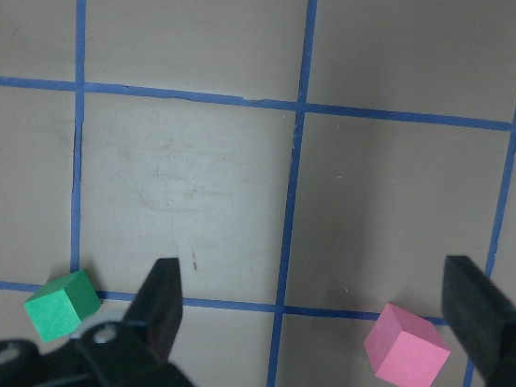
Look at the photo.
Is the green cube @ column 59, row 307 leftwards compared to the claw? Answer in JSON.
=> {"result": true}
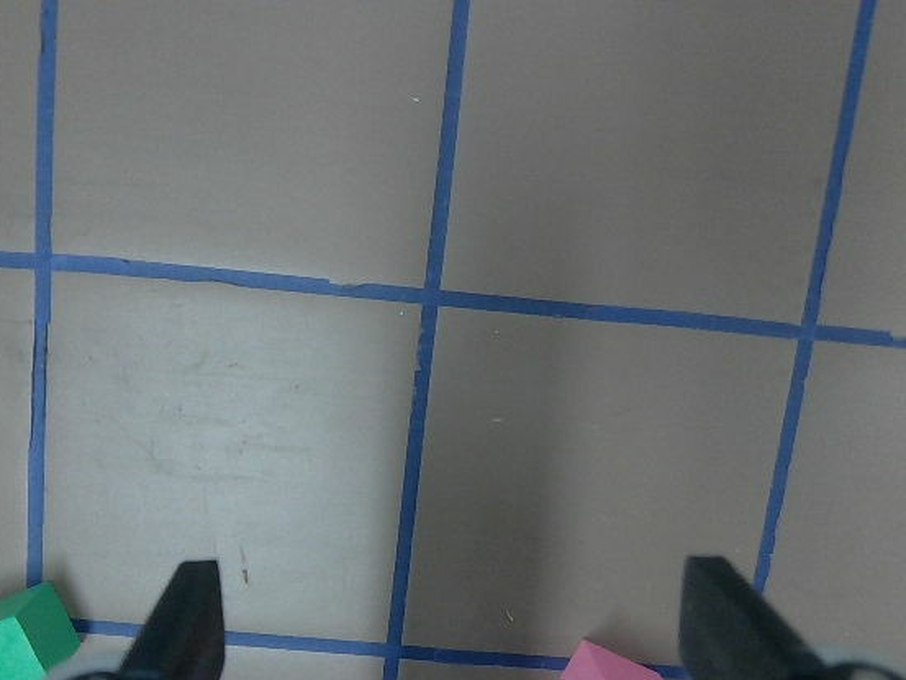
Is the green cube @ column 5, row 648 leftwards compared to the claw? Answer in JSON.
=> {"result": true}
